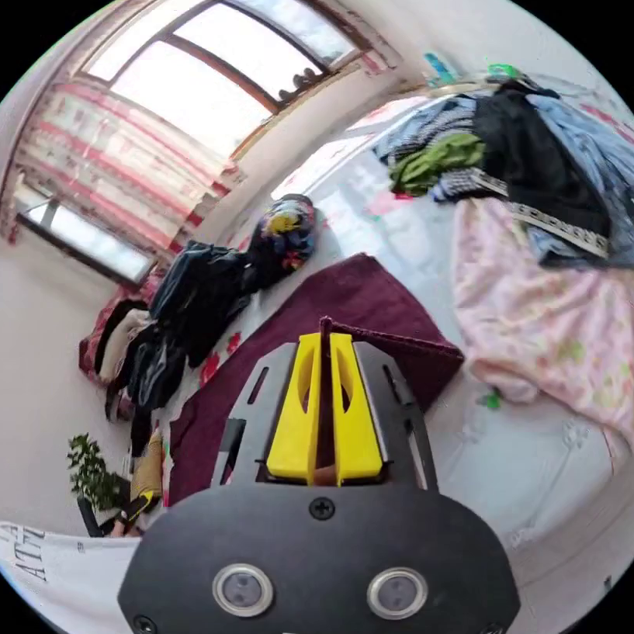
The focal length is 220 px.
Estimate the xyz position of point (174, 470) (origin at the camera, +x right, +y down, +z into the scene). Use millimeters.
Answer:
(-419, 435, 453)

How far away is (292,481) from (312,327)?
12.54 inches

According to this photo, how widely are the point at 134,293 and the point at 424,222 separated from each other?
1.81 meters

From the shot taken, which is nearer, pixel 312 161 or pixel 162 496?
pixel 162 496

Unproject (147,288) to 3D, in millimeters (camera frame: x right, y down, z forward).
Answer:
(-1325, -259, 1417)

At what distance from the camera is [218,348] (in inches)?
25.15

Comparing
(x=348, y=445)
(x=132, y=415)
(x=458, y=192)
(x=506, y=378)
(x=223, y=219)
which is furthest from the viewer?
(x=223, y=219)

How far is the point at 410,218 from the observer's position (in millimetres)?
367

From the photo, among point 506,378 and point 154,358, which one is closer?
point 506,378

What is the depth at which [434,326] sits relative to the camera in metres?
0.24

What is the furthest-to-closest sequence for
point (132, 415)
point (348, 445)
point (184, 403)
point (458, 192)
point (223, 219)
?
point (223, 219) → point (132, 415) → point (184, 403) → point (458, 192) → point (348, 445)

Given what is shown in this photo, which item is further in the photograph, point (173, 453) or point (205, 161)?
point (205, 161)

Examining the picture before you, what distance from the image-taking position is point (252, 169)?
133.4 centimetres

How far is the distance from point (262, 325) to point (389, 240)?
1.051 feet

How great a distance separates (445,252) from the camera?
0.926ft

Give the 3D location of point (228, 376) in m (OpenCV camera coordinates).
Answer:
(-0.214, 0.141, 0.487)

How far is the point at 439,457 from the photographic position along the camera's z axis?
167mm

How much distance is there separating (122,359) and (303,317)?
2.637ft

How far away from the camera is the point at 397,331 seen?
268mm

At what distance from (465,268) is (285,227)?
14.45 inches

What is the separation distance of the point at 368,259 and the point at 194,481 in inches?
24.34

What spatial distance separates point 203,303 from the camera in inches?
23.53

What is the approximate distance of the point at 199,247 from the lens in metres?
0.64
